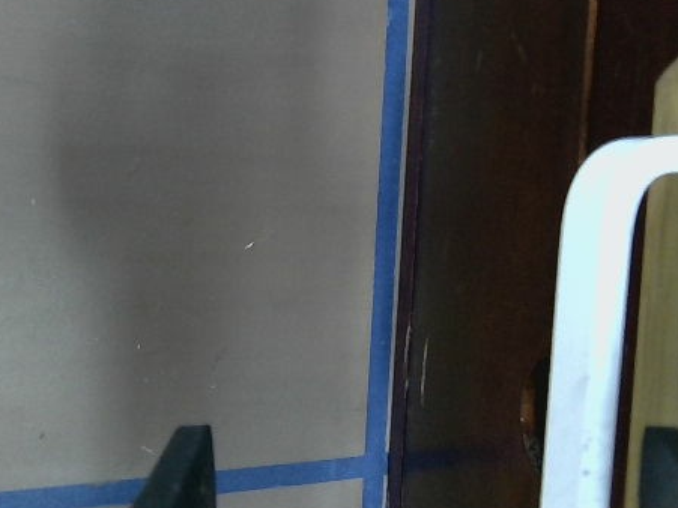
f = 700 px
1. Estimate depth: the white bar handle @ <596, 353>. Answer in cm. Answer in a sentence.
It's 13.9 cm away.
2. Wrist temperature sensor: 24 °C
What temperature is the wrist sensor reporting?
24 °C
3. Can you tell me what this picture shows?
A close view of a grey surface marked with blue lines, next to a dark brown wooden-looking piece with a white curved bar in front of it, and dark gripper tips at the bottom edge.
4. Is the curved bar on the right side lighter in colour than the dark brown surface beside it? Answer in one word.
Yes
5. What's the camera depth reading for the spot at <50, 281> (cm)? Tell me briefly.
Roughly 26.5 cm from the viewpoint.
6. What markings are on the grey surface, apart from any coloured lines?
Small pale specks and scuffs
7. distance from camera to the spot at <394, 307> (cm)? Answer in a sentence.
It's roughly 31.1 cm from the lens.
